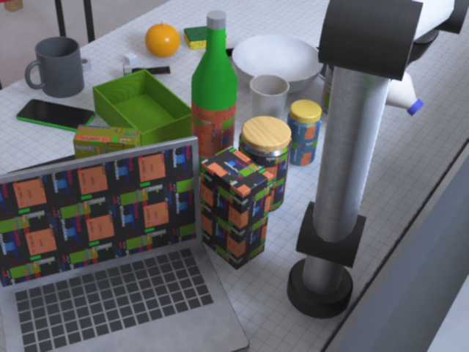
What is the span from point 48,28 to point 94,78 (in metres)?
1.688

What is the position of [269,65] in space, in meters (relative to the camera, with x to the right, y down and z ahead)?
(0.079, -0.250, 1.396)

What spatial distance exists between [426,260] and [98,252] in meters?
0.512

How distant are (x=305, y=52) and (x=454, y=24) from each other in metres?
0.605

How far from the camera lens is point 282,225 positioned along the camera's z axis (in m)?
1.030

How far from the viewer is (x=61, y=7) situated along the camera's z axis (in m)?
2.645

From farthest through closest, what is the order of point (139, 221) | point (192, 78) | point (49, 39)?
point (49, 39) → point (192, 78) → point (139, 221)

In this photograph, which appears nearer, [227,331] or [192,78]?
[227,331]

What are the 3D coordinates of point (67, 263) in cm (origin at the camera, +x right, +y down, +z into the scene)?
(-24.5, 12.8, 90.1)

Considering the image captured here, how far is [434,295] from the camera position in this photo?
887 mm

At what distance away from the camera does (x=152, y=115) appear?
4.063ft

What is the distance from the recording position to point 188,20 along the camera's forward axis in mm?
1555

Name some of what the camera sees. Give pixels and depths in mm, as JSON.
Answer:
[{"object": "laptop", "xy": [111, 257], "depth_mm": 927}, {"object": "phone", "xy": [55, 115], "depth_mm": 1214}]

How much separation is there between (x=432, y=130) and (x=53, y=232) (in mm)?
781

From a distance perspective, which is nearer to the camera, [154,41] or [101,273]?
[101,273]

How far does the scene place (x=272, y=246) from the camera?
99.4cm

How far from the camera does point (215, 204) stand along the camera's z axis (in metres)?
0.912

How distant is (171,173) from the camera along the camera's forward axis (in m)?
0.887
